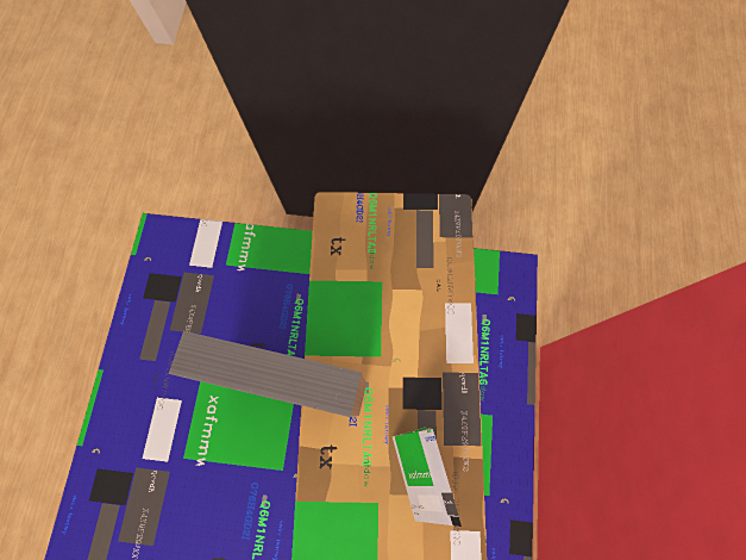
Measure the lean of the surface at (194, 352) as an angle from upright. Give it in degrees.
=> 90
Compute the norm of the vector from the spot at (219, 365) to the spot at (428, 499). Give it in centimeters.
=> 24.6
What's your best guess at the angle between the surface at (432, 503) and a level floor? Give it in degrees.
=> 62
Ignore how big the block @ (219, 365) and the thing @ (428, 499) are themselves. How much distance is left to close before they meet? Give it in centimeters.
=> 4.3
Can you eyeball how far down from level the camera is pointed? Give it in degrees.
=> 73
